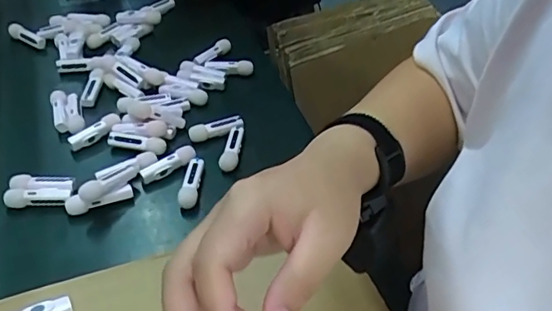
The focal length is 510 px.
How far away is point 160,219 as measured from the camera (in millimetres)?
515

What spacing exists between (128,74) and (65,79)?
114mm

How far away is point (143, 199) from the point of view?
1.734ft

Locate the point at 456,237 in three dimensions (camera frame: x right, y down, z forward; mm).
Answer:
(110, 50, 310)

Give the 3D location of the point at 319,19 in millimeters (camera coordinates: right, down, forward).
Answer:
(72, -224, 836)

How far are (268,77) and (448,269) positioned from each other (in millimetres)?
458

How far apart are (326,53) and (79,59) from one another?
0.37 m

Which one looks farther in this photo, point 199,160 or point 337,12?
point 337,12

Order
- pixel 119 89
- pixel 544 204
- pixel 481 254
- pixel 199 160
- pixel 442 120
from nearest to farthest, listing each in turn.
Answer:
pixel 544 204
pixel 481 254
pixel 442 120
pixel 199 160
pixel 119 89

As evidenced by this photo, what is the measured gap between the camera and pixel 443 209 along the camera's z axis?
339 millimetres

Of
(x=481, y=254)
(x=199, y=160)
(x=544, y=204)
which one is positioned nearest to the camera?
(x=544, y=204)

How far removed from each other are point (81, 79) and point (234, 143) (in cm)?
25.1

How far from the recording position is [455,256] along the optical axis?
12.08 inches

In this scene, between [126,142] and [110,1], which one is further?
[110,1]

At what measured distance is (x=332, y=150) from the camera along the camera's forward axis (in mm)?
319

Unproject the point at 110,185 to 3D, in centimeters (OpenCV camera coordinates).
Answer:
(-16.6, 3.0, 50.9)

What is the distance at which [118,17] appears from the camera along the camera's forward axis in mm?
723

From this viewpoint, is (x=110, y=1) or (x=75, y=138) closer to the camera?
(x=75, y=138)

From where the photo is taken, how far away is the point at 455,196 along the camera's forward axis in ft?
1.09

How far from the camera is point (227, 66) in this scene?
2.203 ft

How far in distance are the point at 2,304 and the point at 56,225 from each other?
134 millimetres

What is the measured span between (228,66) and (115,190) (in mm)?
241

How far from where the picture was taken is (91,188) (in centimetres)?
49.9
